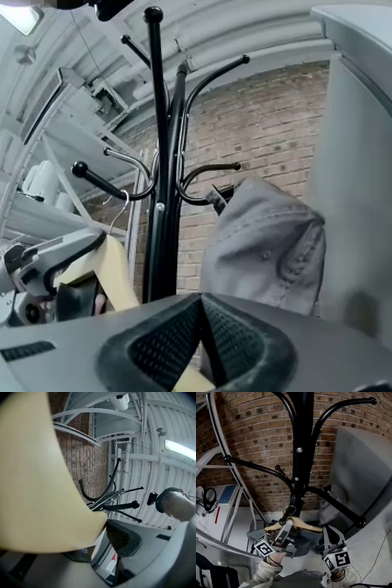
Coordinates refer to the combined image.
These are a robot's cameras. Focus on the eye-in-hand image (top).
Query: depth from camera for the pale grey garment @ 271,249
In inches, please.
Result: 4.9in.
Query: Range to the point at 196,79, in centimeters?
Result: 110.6cm.
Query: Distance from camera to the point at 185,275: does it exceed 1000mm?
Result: No.
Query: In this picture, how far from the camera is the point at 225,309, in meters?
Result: 0.078m.
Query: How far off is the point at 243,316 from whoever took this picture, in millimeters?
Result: 68mm.
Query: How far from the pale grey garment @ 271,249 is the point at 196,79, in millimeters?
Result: 1332mm.
